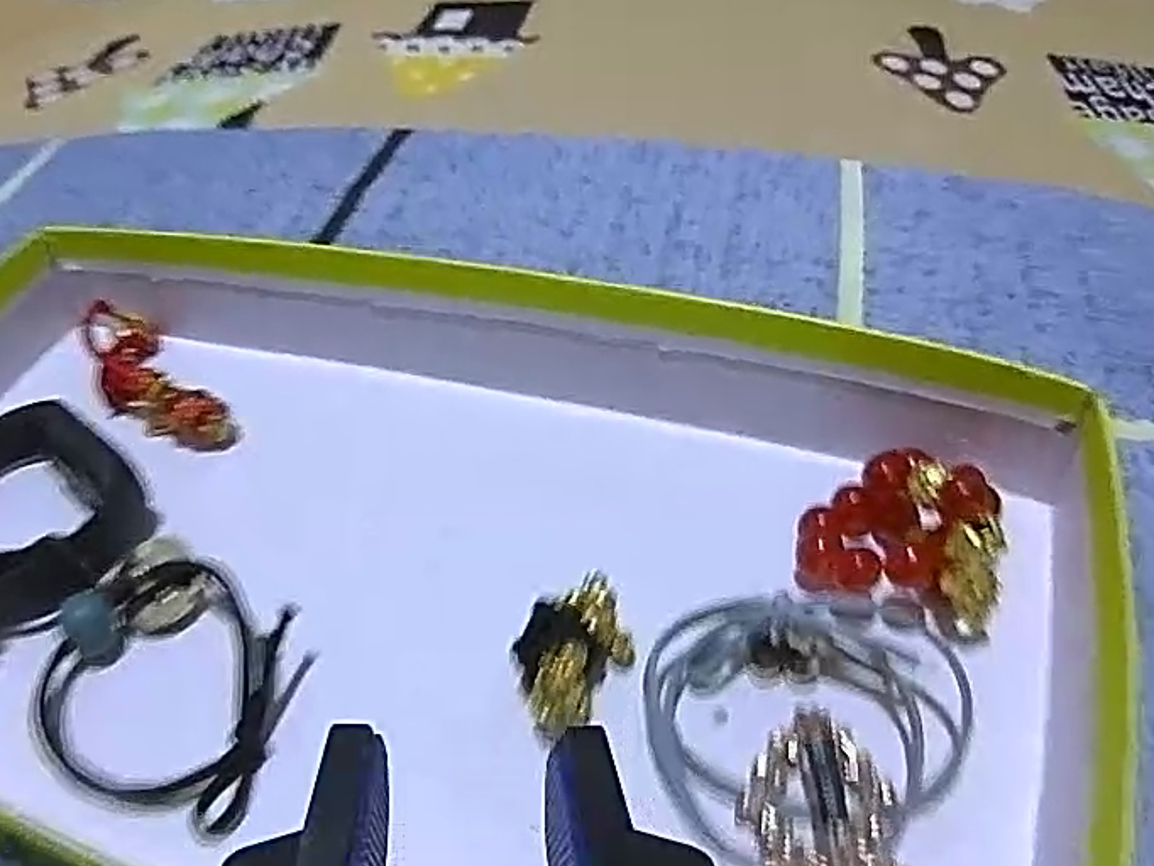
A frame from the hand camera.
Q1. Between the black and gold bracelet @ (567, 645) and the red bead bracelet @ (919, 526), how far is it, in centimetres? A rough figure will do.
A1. The vector from the red bead bracelet @ (919, 526) to the black and gold bracelet @ (567, 645) has a length of 7cm.

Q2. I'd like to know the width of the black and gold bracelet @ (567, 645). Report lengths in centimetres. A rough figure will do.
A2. A gripper closing on the black and gold bracelet @ (567, 645) needs an opening of about 2cm.

